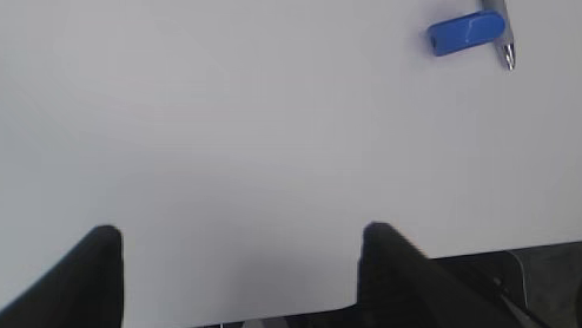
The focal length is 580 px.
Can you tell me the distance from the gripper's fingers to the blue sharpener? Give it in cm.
26.9 centimeters.
